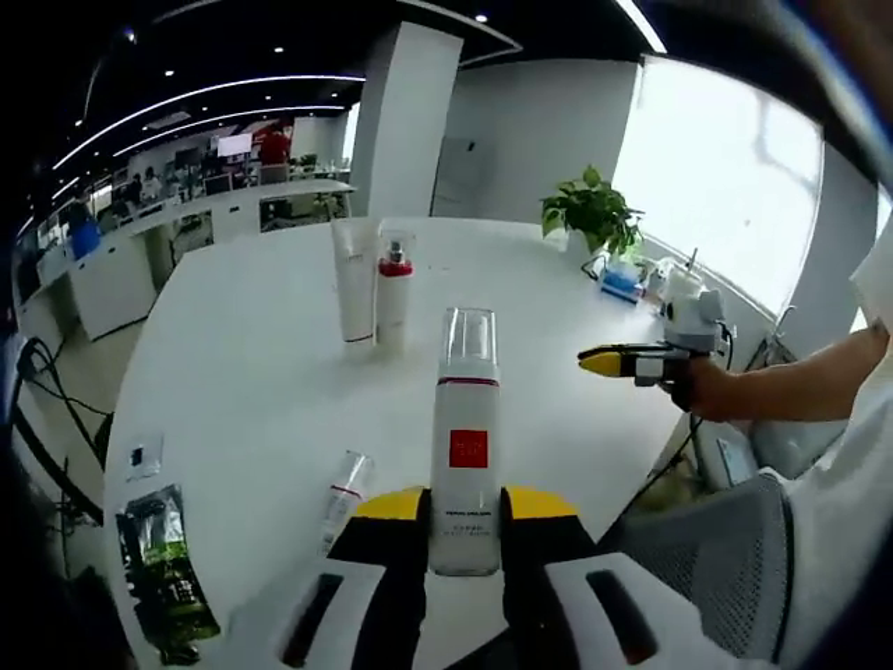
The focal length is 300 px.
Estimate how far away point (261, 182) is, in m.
2.499
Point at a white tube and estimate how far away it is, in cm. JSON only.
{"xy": [355, 236], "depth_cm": 29.5}
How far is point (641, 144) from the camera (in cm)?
160.5
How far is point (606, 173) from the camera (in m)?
1.907
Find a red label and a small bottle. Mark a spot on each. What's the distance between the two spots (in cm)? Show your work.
Red label: at (466, 443), depth ≈ 10.9 cm
Small bottle: at (395, 265), depth ≈ 33.3 cm
Difference in the image plane ≈ 15.8 cm
Depth difference = 33.3 - 10.9 = 22.4 cm
Distance = √(difference in the image plane² + depth difference²) = √(15.8² + 22.4²) = 27.4 cm
